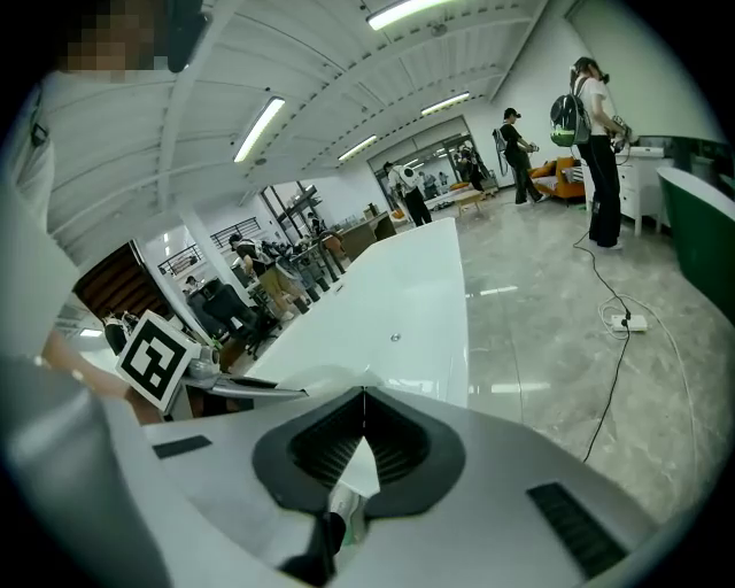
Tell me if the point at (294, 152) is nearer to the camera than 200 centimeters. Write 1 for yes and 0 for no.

0

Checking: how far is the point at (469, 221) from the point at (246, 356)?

Roughly 4169 millimeters

